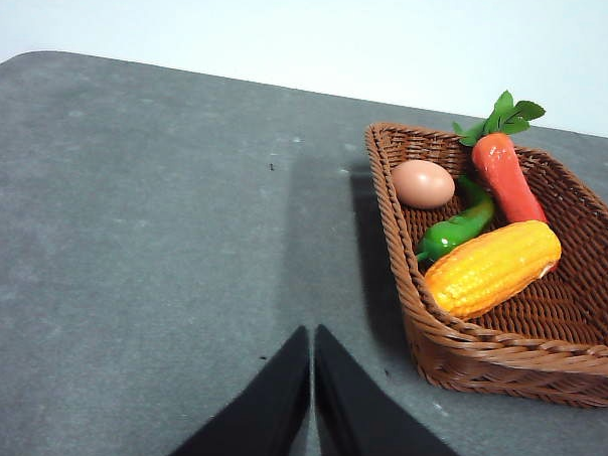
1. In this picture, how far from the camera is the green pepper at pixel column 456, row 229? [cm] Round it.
Approximately 35 cm
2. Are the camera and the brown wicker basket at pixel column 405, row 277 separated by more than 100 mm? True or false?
True
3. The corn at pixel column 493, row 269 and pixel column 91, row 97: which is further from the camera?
Pixel column 91, row 97
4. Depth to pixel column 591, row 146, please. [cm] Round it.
Approximately 73 cm
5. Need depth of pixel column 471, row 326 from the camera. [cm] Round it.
Approximately 22 cm
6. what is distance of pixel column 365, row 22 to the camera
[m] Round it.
Approximately 0.67 m
